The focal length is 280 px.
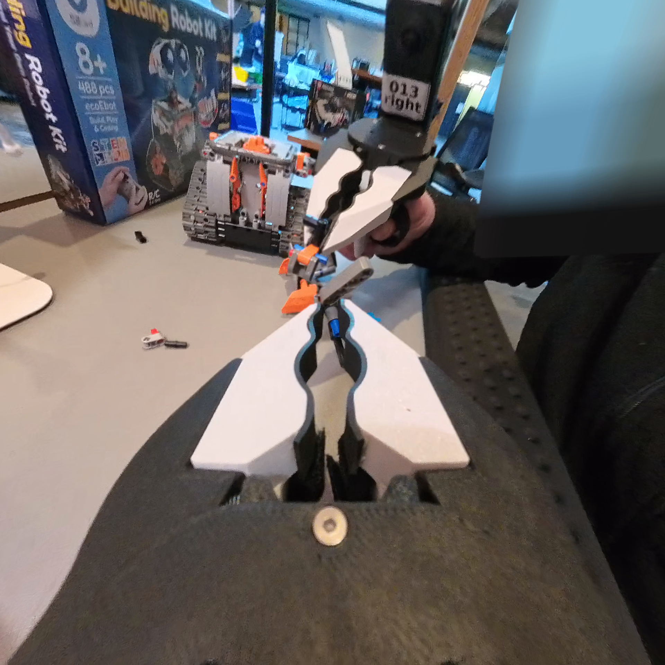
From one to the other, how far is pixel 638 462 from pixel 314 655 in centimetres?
24.2

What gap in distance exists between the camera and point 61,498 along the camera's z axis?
0.480ft

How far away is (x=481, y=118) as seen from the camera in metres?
2.058

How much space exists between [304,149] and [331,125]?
0.207m

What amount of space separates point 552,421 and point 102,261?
461mm

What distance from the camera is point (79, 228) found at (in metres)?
0.326

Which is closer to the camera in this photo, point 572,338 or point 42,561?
point 42,561

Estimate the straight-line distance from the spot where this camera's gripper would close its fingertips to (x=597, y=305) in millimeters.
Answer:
243

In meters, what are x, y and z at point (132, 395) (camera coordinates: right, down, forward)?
(-0.140, 0.044, 0.195)

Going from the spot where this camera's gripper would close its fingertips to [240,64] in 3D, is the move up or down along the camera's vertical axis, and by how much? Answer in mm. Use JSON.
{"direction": "up", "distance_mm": 3795}

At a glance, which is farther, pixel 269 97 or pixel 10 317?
pixel 269 97

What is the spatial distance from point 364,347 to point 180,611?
3.02 inches

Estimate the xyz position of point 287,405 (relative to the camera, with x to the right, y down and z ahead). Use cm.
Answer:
(-1.2, 2.0, 7.7)

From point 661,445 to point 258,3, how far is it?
779.8 cm

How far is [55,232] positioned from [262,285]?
233 millimetres

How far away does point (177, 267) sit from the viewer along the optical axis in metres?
0.312

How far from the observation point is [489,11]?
15.655ft

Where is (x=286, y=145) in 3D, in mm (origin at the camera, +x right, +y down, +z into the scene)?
(-57, -234, 348)

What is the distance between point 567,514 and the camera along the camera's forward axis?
0.178 metres

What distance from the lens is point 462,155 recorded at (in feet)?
7.062

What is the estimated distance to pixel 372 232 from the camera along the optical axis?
226 mm

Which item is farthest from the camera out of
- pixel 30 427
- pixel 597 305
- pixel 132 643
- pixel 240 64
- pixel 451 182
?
pixel 240 64

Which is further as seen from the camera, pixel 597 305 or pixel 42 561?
pixel 597 305

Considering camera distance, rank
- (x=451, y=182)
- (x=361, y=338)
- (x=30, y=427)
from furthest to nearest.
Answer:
(x=451, y=182), (x=30, y=427), (x=361, y=338)

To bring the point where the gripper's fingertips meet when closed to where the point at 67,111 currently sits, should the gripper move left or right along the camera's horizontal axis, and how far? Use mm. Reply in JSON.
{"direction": "left", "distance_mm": 249}

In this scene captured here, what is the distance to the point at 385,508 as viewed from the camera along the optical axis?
2.03 inches

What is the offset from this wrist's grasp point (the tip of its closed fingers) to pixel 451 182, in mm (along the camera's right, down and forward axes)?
(291, -352, 533)
